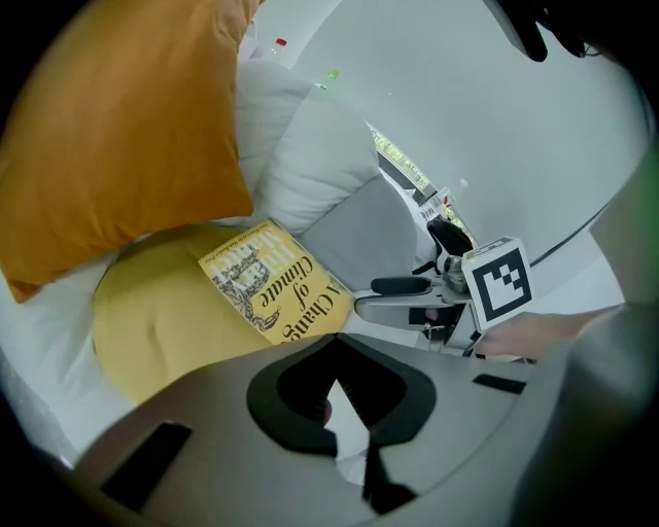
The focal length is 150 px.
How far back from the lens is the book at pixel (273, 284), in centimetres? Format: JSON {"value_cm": 23.7}
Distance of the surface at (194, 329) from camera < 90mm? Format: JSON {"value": false}
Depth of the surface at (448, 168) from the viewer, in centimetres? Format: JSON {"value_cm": 49.2}
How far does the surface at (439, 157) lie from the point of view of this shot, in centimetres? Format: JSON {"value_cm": 47.8}
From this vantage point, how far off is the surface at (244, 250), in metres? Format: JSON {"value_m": 0.238}
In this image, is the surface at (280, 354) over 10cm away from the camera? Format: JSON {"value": false}
